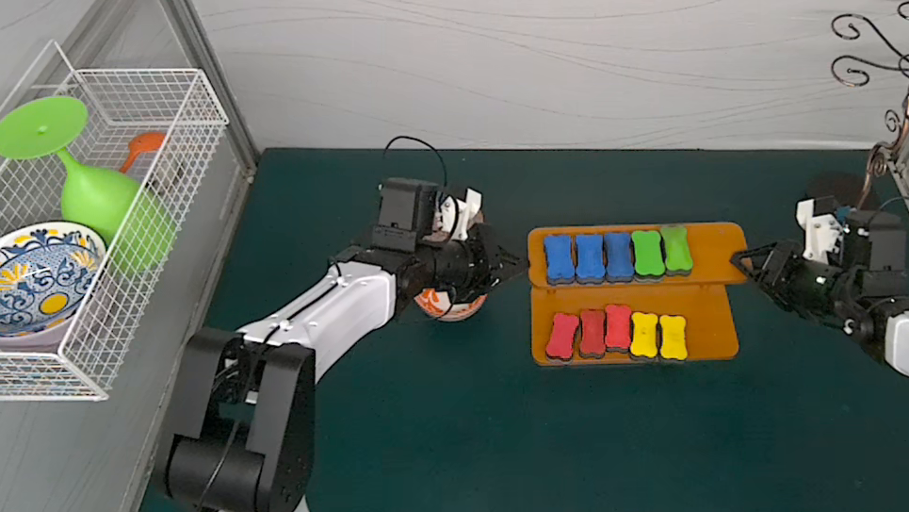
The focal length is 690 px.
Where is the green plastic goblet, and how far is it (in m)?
(44, 127), 0.592 m
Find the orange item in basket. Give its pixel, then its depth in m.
(141, 143), 0.783 m
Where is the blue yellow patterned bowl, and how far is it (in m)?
(33, 280), 0.640 m
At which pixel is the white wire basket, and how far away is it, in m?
(60, 245), 0.640 m
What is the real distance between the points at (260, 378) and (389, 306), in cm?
16.5
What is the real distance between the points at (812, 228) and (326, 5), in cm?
76.2
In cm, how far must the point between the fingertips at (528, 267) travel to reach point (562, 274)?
5.3
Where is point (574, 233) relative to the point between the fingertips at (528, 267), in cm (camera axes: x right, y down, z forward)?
6.0, -4.5, 0.8
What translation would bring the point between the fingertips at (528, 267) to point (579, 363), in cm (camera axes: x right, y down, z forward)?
7.0, 14.0, 6.5
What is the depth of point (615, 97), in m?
1.201
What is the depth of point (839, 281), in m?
0.782
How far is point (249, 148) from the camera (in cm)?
123.1
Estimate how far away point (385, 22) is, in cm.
106.0
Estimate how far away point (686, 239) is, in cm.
91.9
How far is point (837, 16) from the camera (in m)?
0.939
